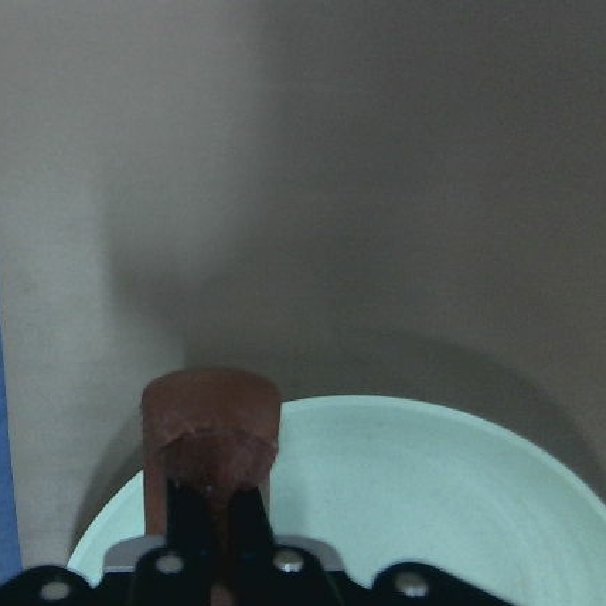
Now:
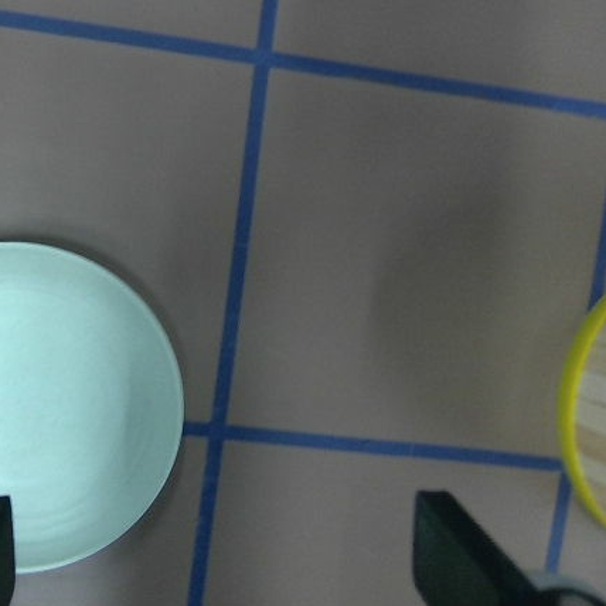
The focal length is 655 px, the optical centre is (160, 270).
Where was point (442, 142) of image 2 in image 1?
out of view
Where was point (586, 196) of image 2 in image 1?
out of view
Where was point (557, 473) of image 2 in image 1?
out of view
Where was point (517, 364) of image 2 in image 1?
out of view
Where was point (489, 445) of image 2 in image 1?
out of view
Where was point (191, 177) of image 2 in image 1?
out of view
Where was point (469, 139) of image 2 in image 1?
out of view
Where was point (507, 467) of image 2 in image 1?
out of view
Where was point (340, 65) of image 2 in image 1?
out of view
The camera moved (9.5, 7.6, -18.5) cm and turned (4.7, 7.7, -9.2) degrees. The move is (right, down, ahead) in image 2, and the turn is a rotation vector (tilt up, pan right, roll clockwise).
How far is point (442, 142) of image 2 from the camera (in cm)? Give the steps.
Same point in image 1: out of view, so can't triangulate
Estimated depth: about 42.4 cm
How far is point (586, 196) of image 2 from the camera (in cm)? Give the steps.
Same point in image 1: out of view, so can't triangulate
Estimated depth: about 43.4 cm
